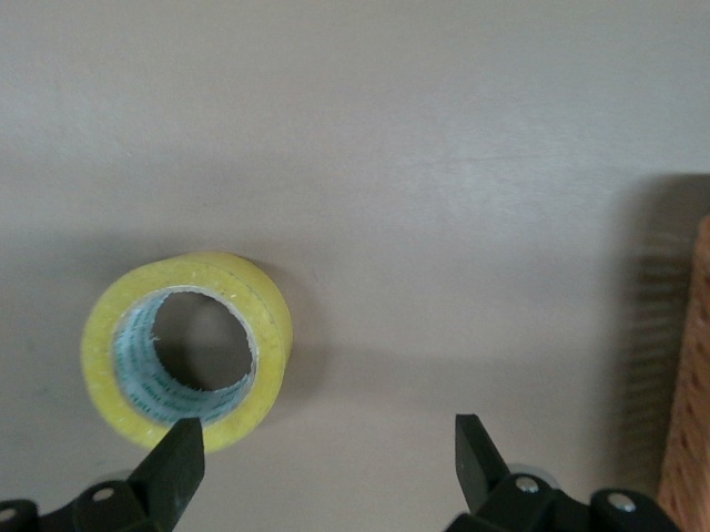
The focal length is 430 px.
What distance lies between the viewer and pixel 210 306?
271mm

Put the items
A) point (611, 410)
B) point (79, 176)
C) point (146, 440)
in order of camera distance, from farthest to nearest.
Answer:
point (611, 410) > point (79, 176) > point (146, 440)

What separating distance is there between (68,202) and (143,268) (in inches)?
3.36

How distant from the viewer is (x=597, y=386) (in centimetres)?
28.4

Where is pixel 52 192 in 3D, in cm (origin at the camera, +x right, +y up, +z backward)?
(-18.5, 4.6, -25.8)

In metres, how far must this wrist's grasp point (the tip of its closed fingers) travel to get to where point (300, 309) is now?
0.12

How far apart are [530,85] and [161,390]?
0.29 metres

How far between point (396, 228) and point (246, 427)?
145mm

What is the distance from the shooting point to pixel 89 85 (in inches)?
9.82

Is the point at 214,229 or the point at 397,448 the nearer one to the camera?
the point at 214,229

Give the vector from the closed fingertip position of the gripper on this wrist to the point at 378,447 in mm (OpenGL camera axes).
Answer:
(25, -60, -122)

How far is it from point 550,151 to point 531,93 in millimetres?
37

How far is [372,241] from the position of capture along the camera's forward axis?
0.27 metres

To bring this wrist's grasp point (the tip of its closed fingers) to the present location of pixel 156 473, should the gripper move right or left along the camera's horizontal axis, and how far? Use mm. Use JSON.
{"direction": "left", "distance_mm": 43}

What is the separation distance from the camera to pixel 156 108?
0.829 ft

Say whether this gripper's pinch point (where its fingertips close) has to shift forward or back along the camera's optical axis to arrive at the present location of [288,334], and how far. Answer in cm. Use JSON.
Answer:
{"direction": "forward", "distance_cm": 9.3}

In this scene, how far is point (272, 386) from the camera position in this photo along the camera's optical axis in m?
0.23

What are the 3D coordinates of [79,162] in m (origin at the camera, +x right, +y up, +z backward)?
(-0.167, 0.063, -0.256)

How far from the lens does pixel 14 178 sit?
0.840ft

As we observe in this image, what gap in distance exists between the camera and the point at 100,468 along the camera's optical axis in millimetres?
280

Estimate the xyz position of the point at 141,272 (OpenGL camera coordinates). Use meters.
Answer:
(-0.112, -0.002, -0.221)

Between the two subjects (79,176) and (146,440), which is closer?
(146,440)

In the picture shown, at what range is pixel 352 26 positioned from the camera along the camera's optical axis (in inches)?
9.87

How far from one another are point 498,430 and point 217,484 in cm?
19.1

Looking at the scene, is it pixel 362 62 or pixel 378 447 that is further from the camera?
pixel 378 447

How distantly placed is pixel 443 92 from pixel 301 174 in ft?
0.33

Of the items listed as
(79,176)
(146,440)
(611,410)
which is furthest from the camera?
(611,410)
